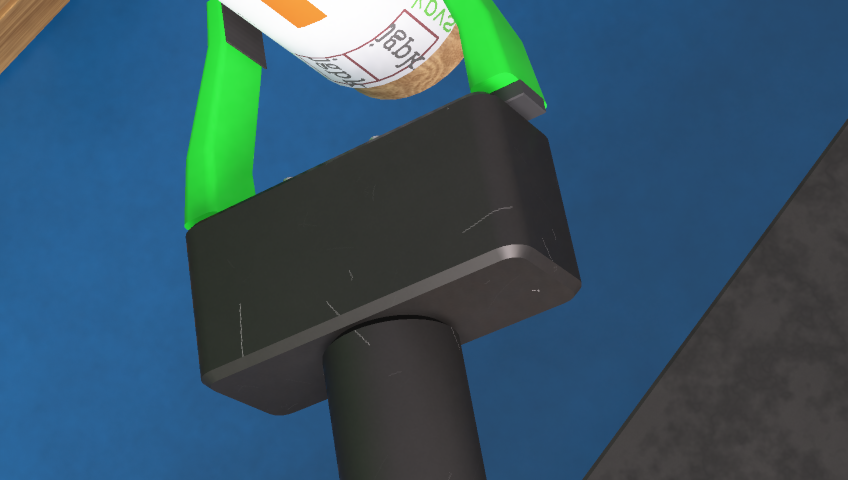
Please determine how far apart point column 44, row 341 and point column 450, row 202 are. Use inches. A rough figure will do. 43
Please determine how far apart point column 294, row 328 and point column 549, row 158 are. Use inches. A rough figure will do. 4
Please determine how far apart point column 843, row 200 and point column 538, row 395 are. Use inches. A rough figure will do. 26
Tell me the distance from the camera to point column 549, row 158. Use inches. A rough figure will do. 21
Which has the larger distance to the camera, point column 843, row 200 or point column 598, row 220? point column 598, row 220
Camera distance of point column 294, row 328, in inches? A rough figure will do. 20
Measure how much further back point column 538, row 395 is relative to point column 450, row 202. Use inches. A rough figure will do. 39
Estimate depth: point column 44, row 341. Use inches. A rough figure will do. 59
